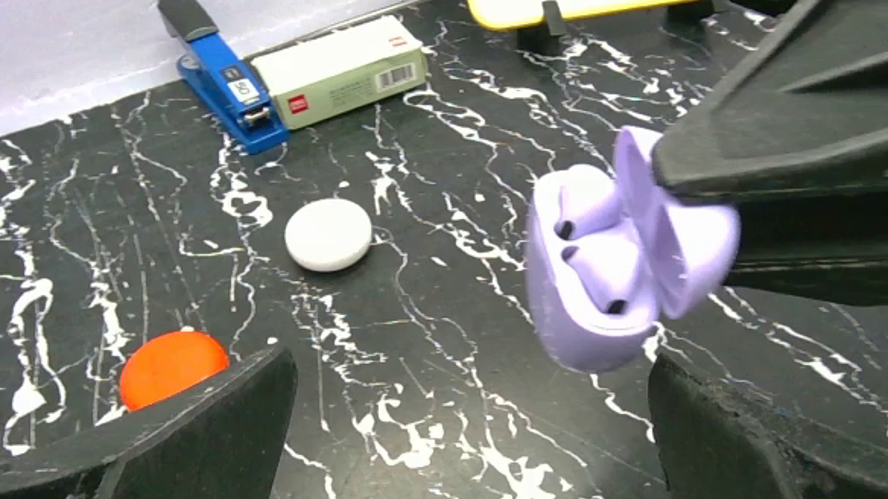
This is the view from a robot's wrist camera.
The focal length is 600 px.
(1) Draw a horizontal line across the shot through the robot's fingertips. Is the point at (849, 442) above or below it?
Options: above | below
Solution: below
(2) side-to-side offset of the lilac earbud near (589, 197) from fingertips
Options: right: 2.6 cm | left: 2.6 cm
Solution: right: 2.6 cm
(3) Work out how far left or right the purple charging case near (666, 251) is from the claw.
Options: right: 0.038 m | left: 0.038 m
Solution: right: 0.038 m
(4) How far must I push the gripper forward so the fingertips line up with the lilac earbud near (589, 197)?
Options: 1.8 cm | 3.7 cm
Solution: 1.8 cm
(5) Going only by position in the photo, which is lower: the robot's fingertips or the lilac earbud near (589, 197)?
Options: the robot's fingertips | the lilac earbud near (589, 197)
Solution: the robot's fingertips
